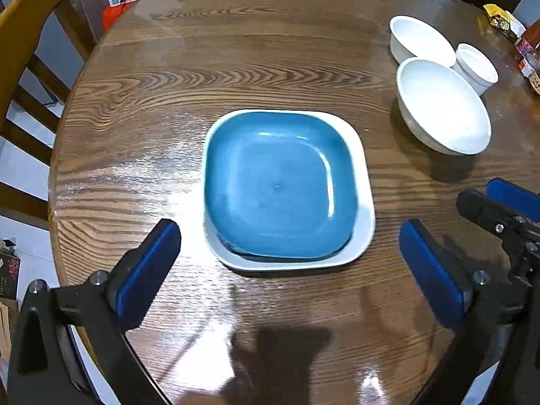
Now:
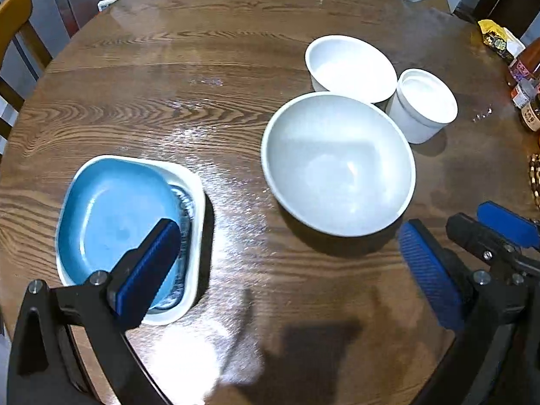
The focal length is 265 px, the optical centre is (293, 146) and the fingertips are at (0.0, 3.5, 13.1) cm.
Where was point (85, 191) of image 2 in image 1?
[223, 148]
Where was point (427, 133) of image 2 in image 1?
[481, 91]
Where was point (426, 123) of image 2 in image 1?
[482, 83]
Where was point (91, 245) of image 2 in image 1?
[238, 202]
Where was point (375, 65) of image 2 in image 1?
[437, 39]
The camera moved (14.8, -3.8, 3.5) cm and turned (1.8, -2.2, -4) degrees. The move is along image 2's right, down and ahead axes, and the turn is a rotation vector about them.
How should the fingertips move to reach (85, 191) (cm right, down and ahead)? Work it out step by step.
Match in image 1: (223, 148)
Lens distortion: too large to triangulate
Depth by eye ≈ 19.6 cm
Right of the camera ≈ -20.3 cm
Down from the camera ≈ 4.4 cm
Offset = (right, down, depth) - fingertips = (-20.3, 4.4, 19.6) - (0.0, 3.5, 13.1) = (-20.3, 0.9, 6.5) cm
If I closed now, would that point be between the fingertips? no
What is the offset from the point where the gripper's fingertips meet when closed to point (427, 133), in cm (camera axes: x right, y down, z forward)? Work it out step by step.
Match in image 1: (481, 91)
Lens distortion: too large to triangulate
Depth by eye ≈ 28.3 cm
Right of the camera ≈ 15.7 cm
Down from the camera ≈ -1.5 cm
Offset = (right, down, depth) - fingertips = (15.7, -1.5, 28.3) - (0.0, 3.5, 13.1) = (15.7, -5.0, 15.2) cm
If I closed now, would that point be between the fingertips? no
